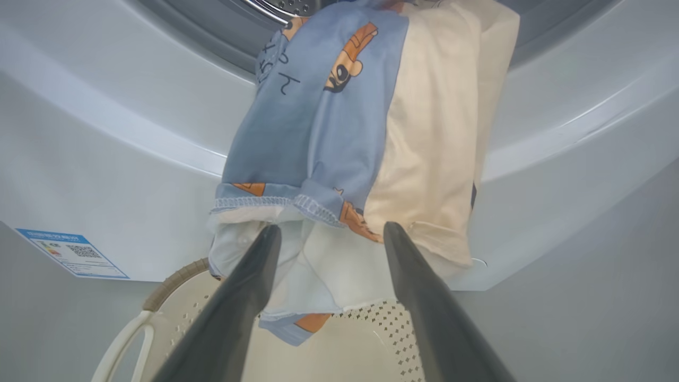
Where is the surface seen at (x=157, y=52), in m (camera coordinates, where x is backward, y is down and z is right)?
(-0.141, -0.073, -0.100)

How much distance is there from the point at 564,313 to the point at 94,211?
65.3cm

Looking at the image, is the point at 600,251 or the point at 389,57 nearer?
the point at 389,57

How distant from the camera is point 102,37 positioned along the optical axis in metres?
0.133

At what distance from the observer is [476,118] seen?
14.2 cm

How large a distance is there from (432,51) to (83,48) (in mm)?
190

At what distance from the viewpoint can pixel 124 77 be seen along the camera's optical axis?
0.149 meters

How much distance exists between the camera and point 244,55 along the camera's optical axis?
0.146 m

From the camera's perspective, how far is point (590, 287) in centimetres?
45.8

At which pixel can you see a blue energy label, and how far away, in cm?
(71,254), 27.2 cm

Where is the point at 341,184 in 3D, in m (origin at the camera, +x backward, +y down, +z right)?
(-0.135, 0.001, 0.002)

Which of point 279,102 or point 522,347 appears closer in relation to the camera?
point 279,102

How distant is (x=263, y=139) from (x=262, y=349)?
0.298m

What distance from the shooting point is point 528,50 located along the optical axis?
0.143 m

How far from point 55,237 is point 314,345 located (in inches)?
12.22

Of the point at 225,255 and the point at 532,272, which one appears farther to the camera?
the point at 532,272

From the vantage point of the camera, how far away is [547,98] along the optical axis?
16.5 centimetres

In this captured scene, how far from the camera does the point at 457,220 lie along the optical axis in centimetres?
15.5
